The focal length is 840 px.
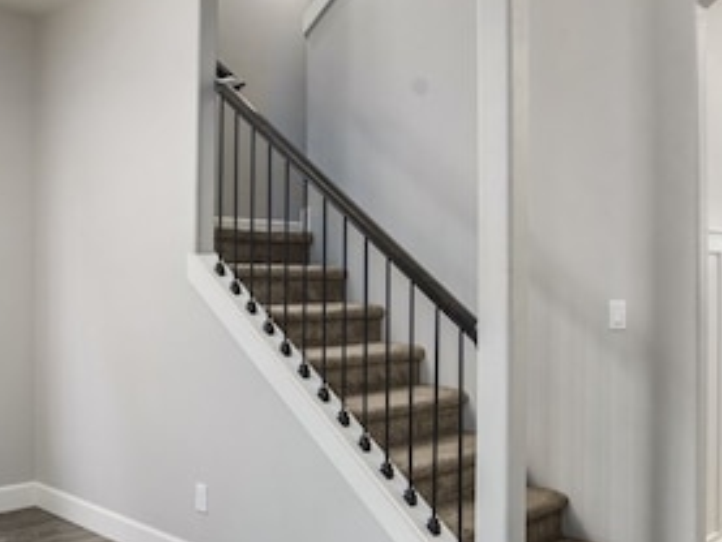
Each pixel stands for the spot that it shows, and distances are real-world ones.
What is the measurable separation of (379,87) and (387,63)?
0.12 m

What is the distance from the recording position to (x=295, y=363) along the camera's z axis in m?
3.29

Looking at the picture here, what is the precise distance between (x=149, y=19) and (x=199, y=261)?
1.22m

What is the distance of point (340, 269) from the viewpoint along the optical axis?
4.41 meters

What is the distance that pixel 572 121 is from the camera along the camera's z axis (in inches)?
141

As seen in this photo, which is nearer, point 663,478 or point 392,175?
point 663,478

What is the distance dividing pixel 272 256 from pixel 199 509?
138 cm

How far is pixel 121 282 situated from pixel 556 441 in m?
2.16

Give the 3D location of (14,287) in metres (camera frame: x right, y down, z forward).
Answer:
(-1.97, 0.10, 4.60)

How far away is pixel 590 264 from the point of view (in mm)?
3533

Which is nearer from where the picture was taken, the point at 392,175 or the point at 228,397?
the point at 228,397

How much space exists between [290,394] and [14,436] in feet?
7.18

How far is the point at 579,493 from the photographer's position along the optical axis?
3.59 m

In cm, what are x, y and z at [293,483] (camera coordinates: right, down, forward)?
(-27, 83, 326)

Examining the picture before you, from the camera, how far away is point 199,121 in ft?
12.1

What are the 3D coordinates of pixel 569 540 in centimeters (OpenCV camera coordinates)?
(85, 111, 355)

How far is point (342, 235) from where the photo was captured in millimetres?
4495

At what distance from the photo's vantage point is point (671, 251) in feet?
10.9

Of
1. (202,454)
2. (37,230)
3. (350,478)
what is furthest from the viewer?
(37,230)

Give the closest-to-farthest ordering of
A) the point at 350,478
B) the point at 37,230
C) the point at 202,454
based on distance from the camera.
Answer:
1. the point at 350,478
2. the point at 202,454
3. the point at 37,230

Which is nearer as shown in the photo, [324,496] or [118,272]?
[324,496]

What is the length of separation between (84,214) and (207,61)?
1164 millimetres

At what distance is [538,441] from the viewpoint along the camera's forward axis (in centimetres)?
373
